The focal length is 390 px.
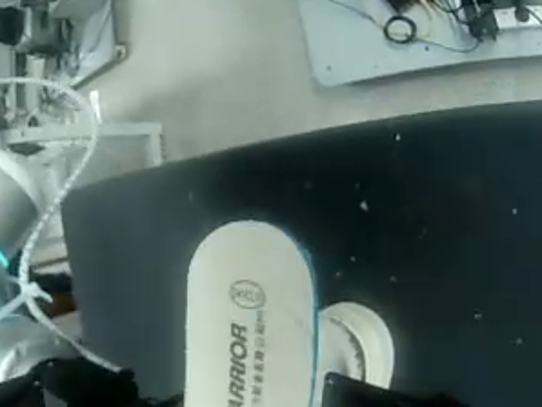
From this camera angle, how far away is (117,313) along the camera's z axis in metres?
0.54

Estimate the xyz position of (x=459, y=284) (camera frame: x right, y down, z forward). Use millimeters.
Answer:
(138, 52, 250)

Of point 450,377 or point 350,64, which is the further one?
point 350,64

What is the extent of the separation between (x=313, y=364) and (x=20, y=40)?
2.34 metres

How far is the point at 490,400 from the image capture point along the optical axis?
0.765 ft

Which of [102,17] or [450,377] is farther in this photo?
[102,17]

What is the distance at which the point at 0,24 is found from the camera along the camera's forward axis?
1599mm

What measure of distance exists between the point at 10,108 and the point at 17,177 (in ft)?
10.02

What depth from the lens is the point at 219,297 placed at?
162 mm

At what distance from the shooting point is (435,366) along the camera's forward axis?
26.3 cm

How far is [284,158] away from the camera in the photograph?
1.079 ft

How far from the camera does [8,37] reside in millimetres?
1667

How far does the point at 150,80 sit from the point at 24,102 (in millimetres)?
1687

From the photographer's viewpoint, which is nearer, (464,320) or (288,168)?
(464,320)

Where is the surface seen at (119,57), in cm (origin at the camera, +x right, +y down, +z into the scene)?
(-67.1, -70.8, 161.6)

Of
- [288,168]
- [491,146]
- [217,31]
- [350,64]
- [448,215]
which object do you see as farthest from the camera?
[217,31]

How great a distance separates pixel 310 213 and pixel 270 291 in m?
0.18

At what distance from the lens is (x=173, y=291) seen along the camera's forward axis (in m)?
0.45

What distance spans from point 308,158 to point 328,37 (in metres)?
0.79

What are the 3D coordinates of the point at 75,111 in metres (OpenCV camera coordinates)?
(-1.095, -0.562, 1.976)

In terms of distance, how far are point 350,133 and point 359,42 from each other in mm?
750

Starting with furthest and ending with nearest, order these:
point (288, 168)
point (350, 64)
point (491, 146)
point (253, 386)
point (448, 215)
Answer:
1. point (350, 64)
2. point (288, 168)
3. point (448, 215)
4. point (491, 146)
5. point (253, 386)

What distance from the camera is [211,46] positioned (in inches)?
51.82
